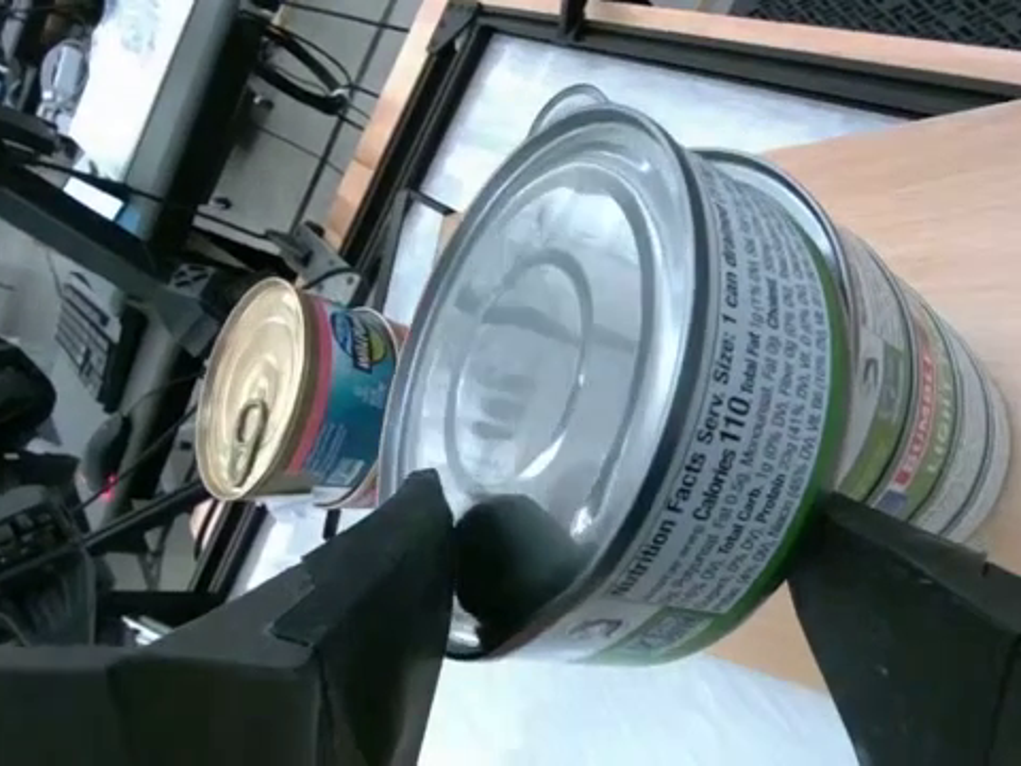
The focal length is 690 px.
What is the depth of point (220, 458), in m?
0.272
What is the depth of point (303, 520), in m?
0.740
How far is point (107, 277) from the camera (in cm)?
61.3
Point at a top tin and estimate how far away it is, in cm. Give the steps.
Position in the image: (258, 375)
Endpoints: (219, 497), (287, 284)
Size in pixels = sqrt((287 - 219)**2 + (497 - 284)**2) = 224 px
Real size ~ 8.5 cm
Depth = focal length * real size / size in pixels = 690 * 8.5 / 224 = 26.2 cm
